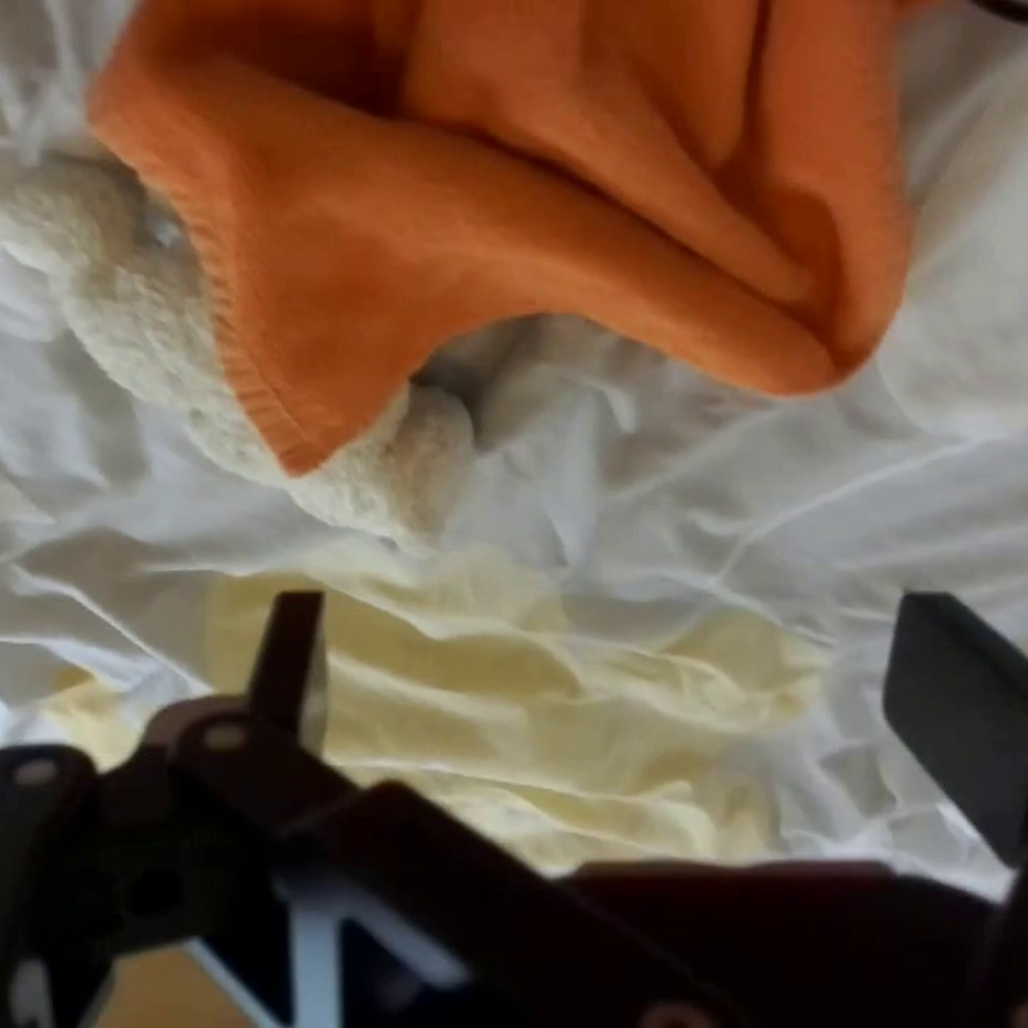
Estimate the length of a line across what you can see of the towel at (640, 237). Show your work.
True span ~ 21.7 cm
Endpoints: (189, 237), (911, 237)
Apparent span = 911 - 189 = 722 px
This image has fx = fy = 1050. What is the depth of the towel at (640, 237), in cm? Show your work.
Distance from the camera = focal length * true span / apparent span = 1050 * 21.7 / 722 = 31.6 cm
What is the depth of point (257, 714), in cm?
12.2
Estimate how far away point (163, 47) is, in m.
0.258
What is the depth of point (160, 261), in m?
0.316
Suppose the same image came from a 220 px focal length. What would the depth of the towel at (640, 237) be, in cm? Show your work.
Distance from the camera = focal length * true span / apparent span = 220 * 21.7 / 722 = 6.6 cm
